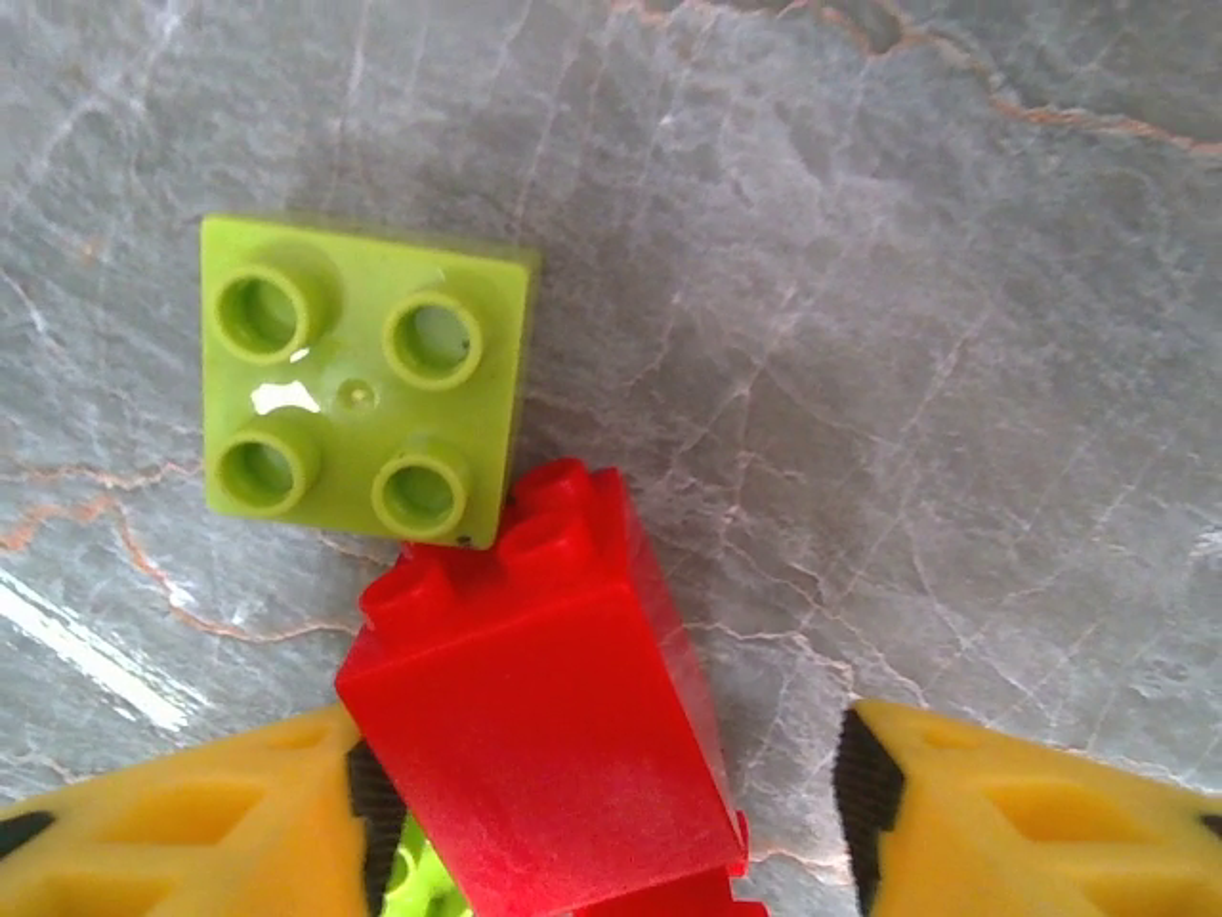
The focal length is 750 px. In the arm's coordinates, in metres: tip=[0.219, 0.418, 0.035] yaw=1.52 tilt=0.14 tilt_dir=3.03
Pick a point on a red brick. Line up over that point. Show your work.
Red brick: at (537, 726)
Going straight down, the gripper lands at: (621, 733)
Offset right in the picture ≈ -0.009 m
Offset up in the picture ≈ 0.013 m
Picture right, in the arm's axes = (cos(yaw), sin(yaw)) = (cos(1.52), sin(1.52)) = (0.051, 0.999)
Picture up, in the arm's axes = (-sin(yaw), cos(yaw)) = (-0.999, 0.051)
Move = offset right · picture right + offset up · picture up = -0.009 · (0.051, 0.999) + 0.013 · (-0.999, 0.051) = (-0.013, -0.008) m
Goal = tip + move = (0.219, 0.418) + (-0.013, -0.008) = (0.206, 0.410) m
Length of the move = √((-0.013)² + (-0.008)²) = 0.015 m
Lined up before the move (within 0.02 m)? 0.015 < 0.02, so yes
